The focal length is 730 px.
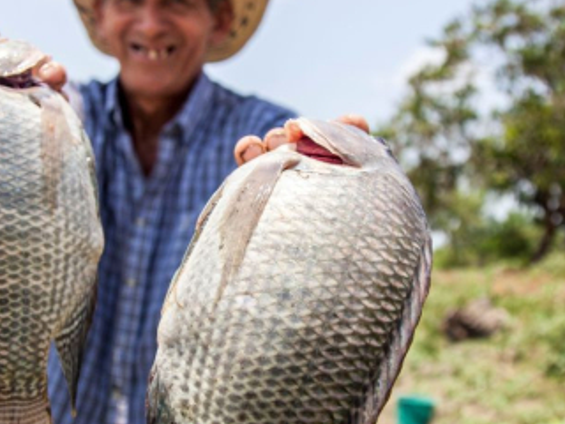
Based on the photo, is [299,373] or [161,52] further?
[161,52]

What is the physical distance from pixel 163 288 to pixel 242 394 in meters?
1.23

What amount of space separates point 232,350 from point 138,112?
1631mm

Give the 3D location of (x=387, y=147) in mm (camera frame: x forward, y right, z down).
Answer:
(1730, 246, -152)

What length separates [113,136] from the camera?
269 centimetres

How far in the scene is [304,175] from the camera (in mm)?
1499

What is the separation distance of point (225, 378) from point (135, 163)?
1.46 meters

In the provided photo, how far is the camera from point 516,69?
21482mm

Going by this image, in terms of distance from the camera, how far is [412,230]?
1.50 metres

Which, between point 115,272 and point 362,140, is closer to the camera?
point 362,140

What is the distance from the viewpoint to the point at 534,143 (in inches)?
801

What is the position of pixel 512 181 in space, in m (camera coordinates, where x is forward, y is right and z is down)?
(21.63, 6.72, -0.90)

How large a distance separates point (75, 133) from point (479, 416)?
22.1 feet

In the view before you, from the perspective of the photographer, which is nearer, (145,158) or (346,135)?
(346,135)

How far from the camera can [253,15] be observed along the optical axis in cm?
317

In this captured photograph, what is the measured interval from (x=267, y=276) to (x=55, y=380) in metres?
1.47

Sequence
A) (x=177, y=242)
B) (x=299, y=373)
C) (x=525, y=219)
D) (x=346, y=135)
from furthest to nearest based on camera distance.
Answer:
(x=525, y=219) → (x=177, y=242) → (x=346, y=135) → (x=299, y=373)

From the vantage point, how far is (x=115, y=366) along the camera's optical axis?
2.48 meters

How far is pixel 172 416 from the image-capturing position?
54.0 inches

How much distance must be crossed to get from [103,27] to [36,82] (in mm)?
944

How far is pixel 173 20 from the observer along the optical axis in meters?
2.59

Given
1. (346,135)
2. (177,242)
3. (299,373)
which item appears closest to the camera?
(299,373)

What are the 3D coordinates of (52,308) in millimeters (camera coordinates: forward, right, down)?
(1620, -520, 217)
